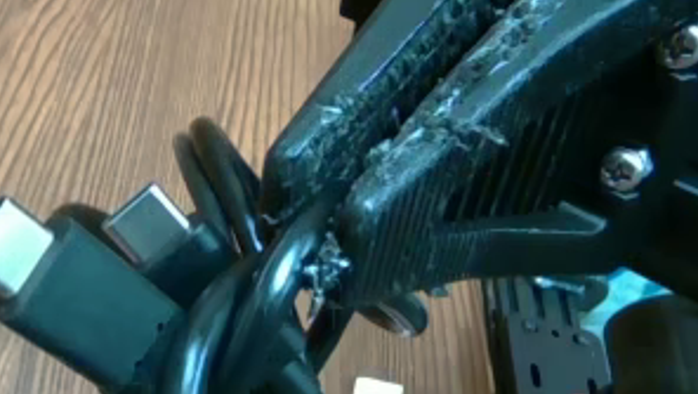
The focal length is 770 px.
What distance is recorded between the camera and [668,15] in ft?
0.363

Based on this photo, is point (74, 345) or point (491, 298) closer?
point (74, 345)

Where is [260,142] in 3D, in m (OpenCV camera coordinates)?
(-0.066, -0.040, 0.563)

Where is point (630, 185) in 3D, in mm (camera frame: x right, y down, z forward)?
(43, -2, 132)

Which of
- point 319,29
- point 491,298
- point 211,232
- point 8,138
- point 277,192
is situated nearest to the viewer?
point 277,192

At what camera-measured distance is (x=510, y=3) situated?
0.381 ft

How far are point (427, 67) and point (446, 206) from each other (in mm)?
19

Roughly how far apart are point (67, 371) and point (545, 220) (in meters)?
0.336

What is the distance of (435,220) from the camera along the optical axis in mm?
102

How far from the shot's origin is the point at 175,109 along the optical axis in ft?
1.798

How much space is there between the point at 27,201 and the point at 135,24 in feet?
0.646

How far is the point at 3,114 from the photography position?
0.480 metres

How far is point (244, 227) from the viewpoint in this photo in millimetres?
111

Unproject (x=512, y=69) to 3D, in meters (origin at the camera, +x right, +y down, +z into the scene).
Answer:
(0.019, -0.015, 0.099)

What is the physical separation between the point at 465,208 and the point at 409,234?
0.016 metres

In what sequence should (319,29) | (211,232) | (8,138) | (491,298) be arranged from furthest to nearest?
(319,29) > (491,298) > (8,138) > (211,232)

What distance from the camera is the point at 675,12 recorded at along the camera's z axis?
0.111m

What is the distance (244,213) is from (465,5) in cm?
4.1

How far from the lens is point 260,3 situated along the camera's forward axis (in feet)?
2.172

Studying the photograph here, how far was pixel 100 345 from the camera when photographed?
10.2cm

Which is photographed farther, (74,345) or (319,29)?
(319,29)

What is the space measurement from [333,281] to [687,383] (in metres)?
0.318
